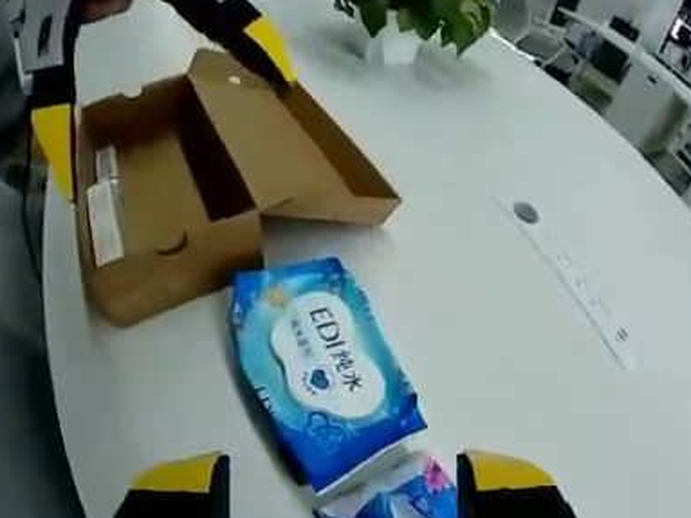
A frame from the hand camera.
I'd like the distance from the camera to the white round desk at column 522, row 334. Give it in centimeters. 36.8
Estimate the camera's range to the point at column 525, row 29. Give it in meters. 2.131
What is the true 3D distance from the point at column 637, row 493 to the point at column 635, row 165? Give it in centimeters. 72.4
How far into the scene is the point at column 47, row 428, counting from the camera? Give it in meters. 0.253
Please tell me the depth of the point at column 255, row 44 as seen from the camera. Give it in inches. 7.5
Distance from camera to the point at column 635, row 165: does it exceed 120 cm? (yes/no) No.
